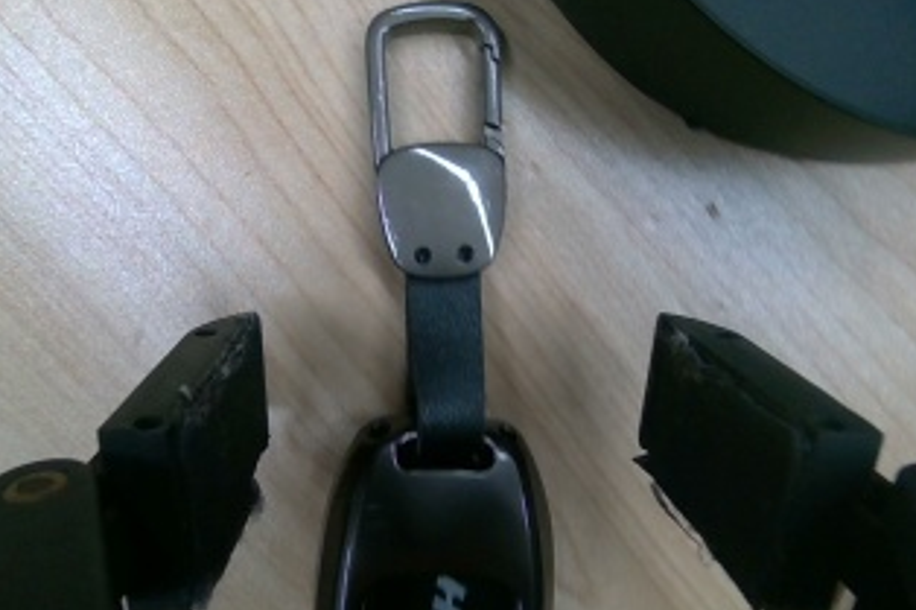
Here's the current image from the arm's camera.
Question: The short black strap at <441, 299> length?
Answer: 2.6 centimetres

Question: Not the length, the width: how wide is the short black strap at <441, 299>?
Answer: 1.0 centimetres

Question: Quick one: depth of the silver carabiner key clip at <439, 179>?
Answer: 9.9 centimetres

